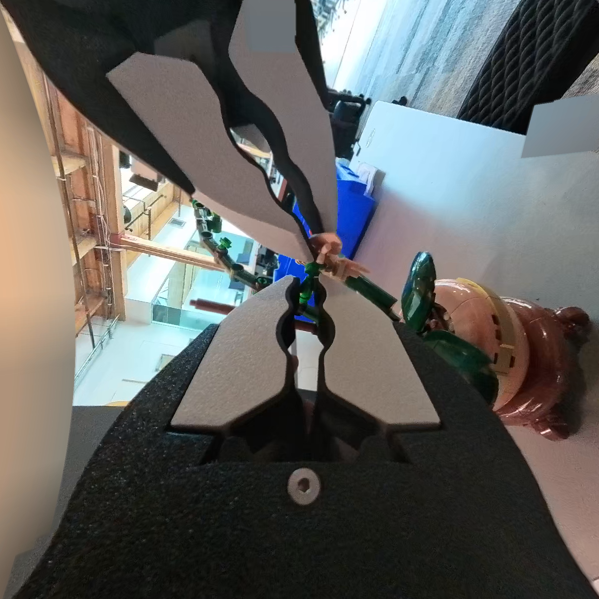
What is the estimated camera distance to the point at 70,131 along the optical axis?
142.75 inches

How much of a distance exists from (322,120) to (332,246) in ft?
0.16

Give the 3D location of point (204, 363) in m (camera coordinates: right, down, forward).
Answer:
(-0.028, 0.019, 0.081)

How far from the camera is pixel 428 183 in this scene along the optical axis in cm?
32.1

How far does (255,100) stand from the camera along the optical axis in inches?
4.00

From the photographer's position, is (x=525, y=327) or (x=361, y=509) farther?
(x=525, y=327)

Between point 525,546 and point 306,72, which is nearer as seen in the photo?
point 525,546

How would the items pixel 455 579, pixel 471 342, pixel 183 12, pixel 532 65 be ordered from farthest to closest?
pixel 532 65
pixel 471 342
pixel 183 12
pixel 455 579

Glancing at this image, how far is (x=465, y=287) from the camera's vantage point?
146 mm

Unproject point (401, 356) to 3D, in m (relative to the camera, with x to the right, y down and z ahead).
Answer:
(0.030, 0.017, 0.081)

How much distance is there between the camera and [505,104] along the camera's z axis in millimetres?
284

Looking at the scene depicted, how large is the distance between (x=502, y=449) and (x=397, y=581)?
36 millimetres

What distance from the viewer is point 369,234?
453mm

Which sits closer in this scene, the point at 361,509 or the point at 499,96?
the point at 361,509

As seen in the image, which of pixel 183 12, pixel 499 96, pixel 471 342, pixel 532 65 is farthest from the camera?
pixel 499 96

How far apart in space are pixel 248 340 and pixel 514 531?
0.07 meters

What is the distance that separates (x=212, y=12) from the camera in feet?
0.32

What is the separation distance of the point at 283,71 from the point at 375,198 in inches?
15.56

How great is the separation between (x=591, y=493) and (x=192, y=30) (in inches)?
10.39

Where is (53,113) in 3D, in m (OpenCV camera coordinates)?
(-2.916, -2.214, 3.285)

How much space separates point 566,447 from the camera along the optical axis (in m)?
0.14

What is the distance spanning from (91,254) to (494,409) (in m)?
5.99

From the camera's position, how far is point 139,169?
2.03 metres
